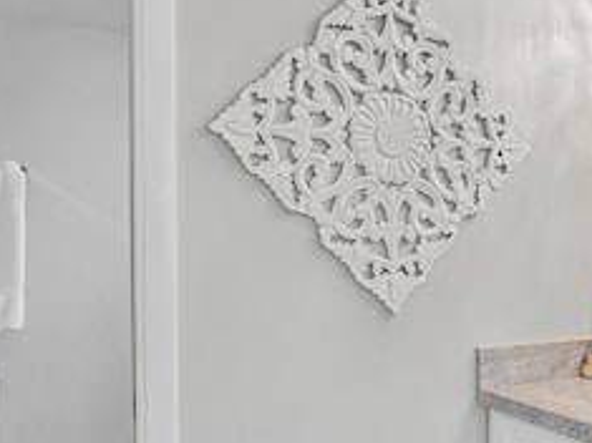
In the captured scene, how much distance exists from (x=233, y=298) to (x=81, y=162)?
5.16 ft

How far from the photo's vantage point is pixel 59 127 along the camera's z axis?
293 cm

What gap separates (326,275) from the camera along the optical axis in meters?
1.66

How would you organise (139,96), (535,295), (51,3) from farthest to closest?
(51,3)
(535,295)
(139,96)

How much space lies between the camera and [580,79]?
6.47 ft

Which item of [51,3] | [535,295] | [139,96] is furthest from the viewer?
[51,3]

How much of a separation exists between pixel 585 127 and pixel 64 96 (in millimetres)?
1977

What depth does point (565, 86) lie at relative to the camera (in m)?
1.95

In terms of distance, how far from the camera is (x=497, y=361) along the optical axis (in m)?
1.80

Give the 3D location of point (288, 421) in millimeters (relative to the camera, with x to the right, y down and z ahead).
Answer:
(-8, 469, 1615)

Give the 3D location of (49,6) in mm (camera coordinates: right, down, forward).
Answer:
(-839, -748, 2732)

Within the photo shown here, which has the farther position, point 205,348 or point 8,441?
point 8,441

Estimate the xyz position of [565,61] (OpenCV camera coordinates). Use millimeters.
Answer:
(786, -460, 1956)

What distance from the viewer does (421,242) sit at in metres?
1.73

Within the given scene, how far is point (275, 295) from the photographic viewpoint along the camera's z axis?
1.63 meters

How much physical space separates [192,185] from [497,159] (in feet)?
2.62

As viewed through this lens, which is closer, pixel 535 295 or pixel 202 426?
pixel 202 426

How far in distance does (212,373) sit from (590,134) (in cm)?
128

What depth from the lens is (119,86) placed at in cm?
302

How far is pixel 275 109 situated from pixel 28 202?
161 cm

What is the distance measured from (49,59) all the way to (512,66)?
6.03 feet

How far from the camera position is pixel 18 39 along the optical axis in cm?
288

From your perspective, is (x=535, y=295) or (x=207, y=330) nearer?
(x=207, y=330)
